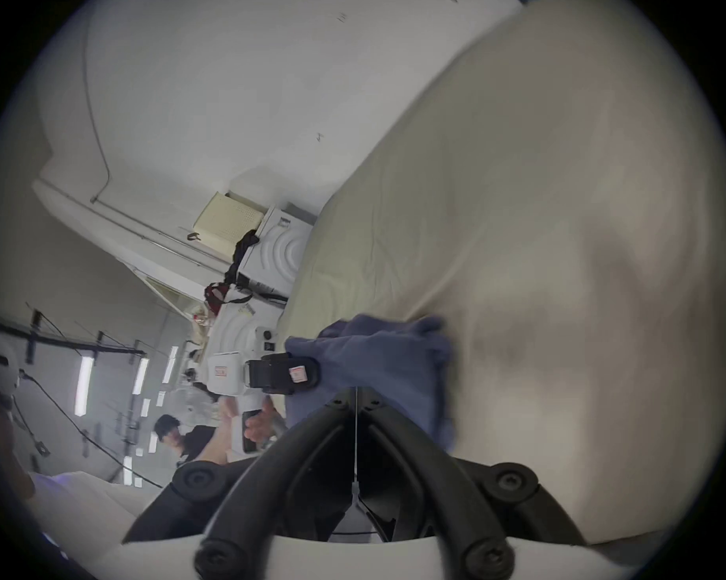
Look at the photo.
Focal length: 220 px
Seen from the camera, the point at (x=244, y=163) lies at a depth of 123.2 cm.
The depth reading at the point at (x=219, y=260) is 190.0 cm.
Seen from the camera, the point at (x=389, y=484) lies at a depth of 6.0 cm.
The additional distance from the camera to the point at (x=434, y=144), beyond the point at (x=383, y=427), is 30.1 cm.
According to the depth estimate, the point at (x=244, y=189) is 146.4 cm from the camera.
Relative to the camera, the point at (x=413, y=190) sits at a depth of 37.5 cm.
